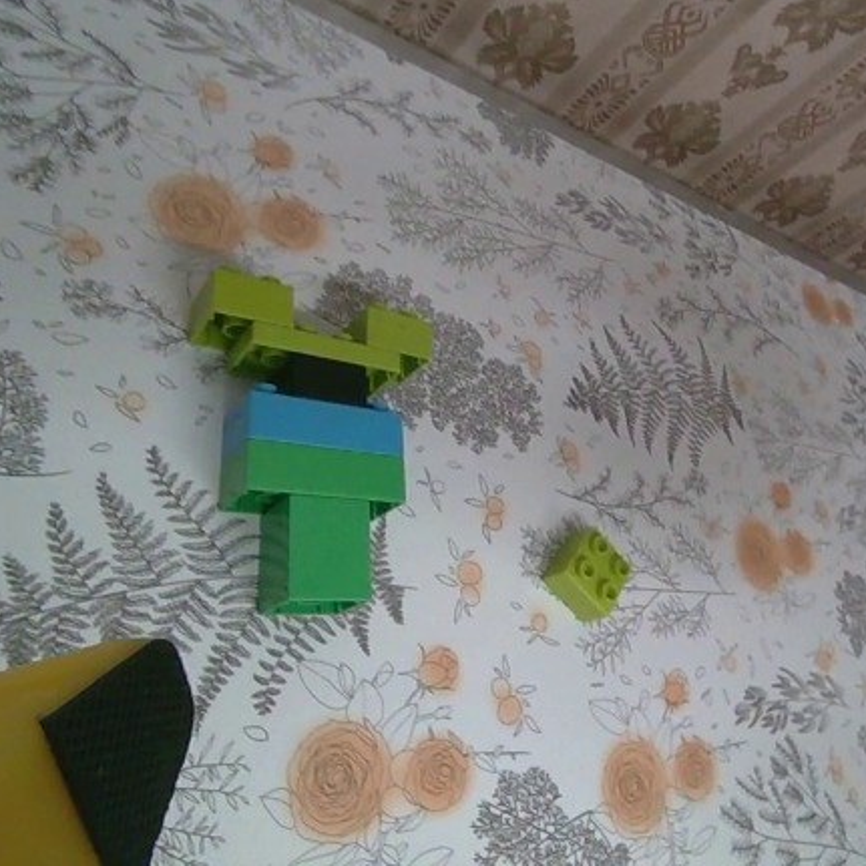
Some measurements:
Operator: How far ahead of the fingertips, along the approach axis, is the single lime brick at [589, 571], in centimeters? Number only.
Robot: 22.7
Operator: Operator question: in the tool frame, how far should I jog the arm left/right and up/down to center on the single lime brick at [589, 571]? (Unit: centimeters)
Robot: right 1.6, down 17.0
